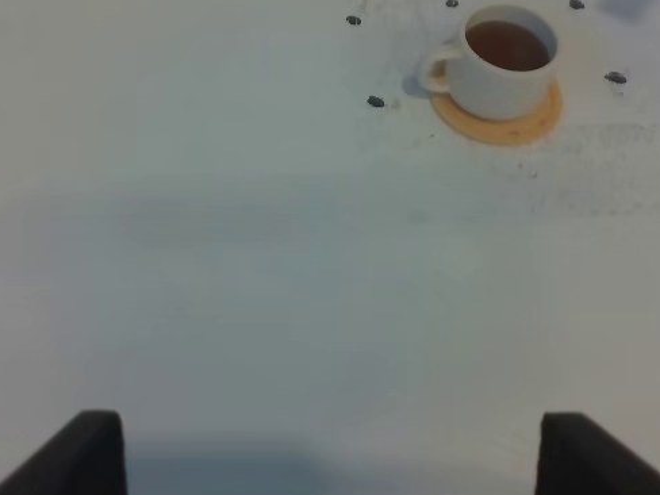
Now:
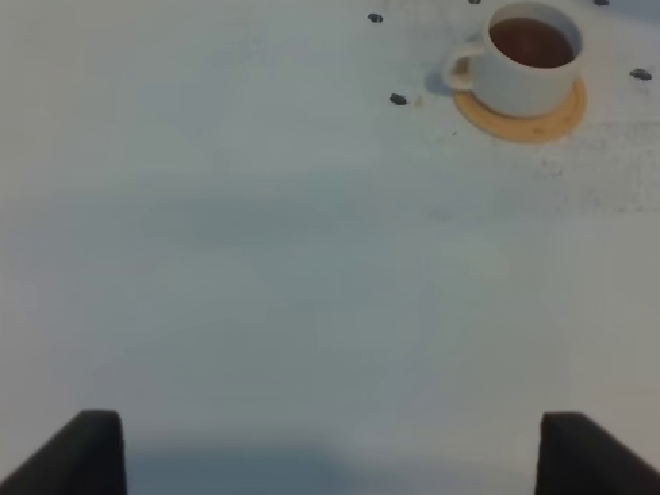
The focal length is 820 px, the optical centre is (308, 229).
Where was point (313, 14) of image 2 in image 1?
[290, 16]
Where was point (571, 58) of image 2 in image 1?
[546, 62]
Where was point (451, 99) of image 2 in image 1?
[428, 101]
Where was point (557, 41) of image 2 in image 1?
[533, 44]
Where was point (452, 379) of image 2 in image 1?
[428, 381]
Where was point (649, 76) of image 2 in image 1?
[624, 79]
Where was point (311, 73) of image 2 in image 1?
[289, 75]
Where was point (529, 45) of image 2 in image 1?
[505, 48]
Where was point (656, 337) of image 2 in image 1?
[630, 339]
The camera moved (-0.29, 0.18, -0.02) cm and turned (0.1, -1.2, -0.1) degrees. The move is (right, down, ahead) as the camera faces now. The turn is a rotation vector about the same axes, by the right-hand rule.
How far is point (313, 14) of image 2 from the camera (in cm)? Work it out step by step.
Same point in image 1: (290, 16)
Lens distortion: small
With the camera's turn undone = (290, 16) rotated by (-0.1, 1.2, 0.1) degrees = (308, 18)
Parallax in x = 308 - 313 = -5 px, too small to triangulate
Estimated depth ≈ 46.4 cm
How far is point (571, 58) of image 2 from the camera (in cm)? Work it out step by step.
Same point in image 1: (546, 62)
Lens distortion: small
With the camera's turn undone = (546, 62) rotated by (-0.1, 1.2, 0.1) degrees = (565, 63)
Parallax in x = 565 - 571 = -6 px, too small to triangulate
Estimated depth ≈ 40.9 cm
